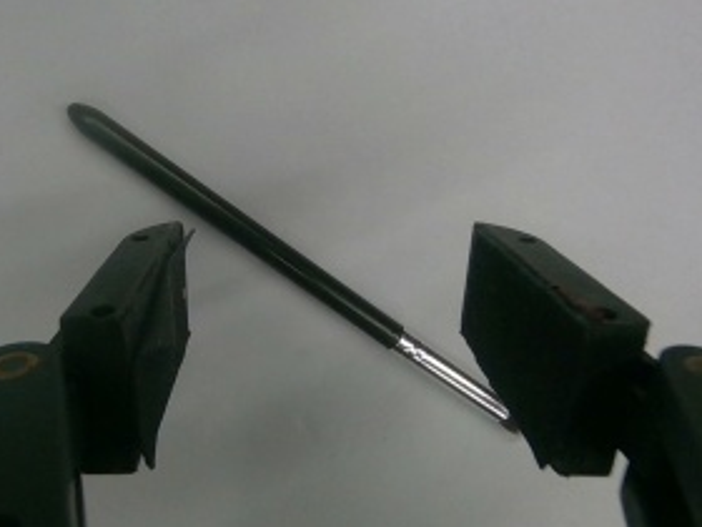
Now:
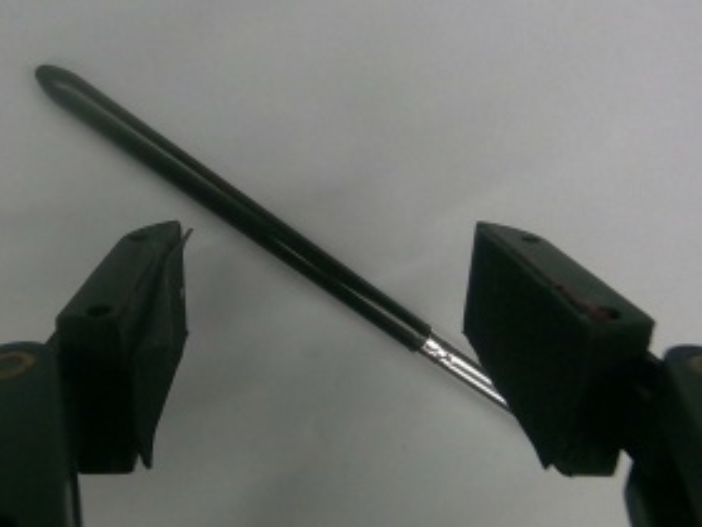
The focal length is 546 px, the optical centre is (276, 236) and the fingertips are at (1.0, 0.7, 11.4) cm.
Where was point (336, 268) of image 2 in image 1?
[318, 273]
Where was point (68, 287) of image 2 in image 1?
[72, 288]
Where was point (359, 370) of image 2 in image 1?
[343, 367]
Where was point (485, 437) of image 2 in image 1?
[459, 431]
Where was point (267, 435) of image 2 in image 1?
[261, 430]
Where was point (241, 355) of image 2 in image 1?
[237, 354]
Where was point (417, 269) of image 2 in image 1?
[394, 270]
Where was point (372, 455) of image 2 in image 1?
[355, 447]
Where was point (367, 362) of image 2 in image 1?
[349, 360]
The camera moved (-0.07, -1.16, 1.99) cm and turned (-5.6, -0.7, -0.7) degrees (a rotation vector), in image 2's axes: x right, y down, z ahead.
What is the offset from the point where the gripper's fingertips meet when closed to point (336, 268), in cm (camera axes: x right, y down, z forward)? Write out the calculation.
Match in image 1: (318, 273)
Lens distortion: small
With the camera's turn undone = (318, 273) rotated by (5.6, 0.7, 0.7) degrees = (325, 220)
Parallax in y = 220 - 268 = -48 px
Pixels from centre = 220 - 236 = -16 px
Depth = (focal length · move down - pixels from centre · move ahead) / parallax = (546 · (-1.16) - (-16) · 1.99) / (-48) = (-633.36 - (-31.84)) / (-48) = -601.52 / (-48) = 12.5 cm
Right of the camera = (x - centre x) · depth / focal length = (336 - 276) · 12.5 / 546 = 1.4 cm
Down from the camera = (y - centre y) · depth / focal length = (268 - 236) · 12.5 / 546 = 0.7 cm
From the fingertips = (right, down, depth) - fingertips = (1.4, 0.7, 12.5) - (1.0, 0.7, 11.4) = (0.4, 0.0, 1.1) cm
Between the fingers? maybe
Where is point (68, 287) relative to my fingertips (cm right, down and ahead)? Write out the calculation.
Match in image 1: (72, 288)
Lens distortion: small
With the camera's turn undone = (72, 288) rotated by (5.6, 0.7, 0.7) degrees = (80, 232)
Parallax in y = 232 - 287 = -55 px
Pixels from centre = 232 - 236 = -4 px
Depth = (focal length · move down - pixels from centre · move ahead) / parallax = (546 · (-1.16) - (-4) · 1.99) / (-55) = (-633.36 - (-7.96)) / (-55) = -625.4 / (-55) = 11.4 cm
Right of the camera = (x - centre x) · depth / focal length = (68 - 276) · 11.4 / 546 = -4.3 cm
Down from the camera = (y - centre y) · depth / focal length = (287 - 236) · 11.4 / 546 = 1.1 cm
From the fingertips = (right, down, depth) - fingertips = (-4.3, 1.1, 11.4) - (1.0, 0.7, 11.4) = (-5.3, 0.4, 0.0) cm
Between the fingers? no
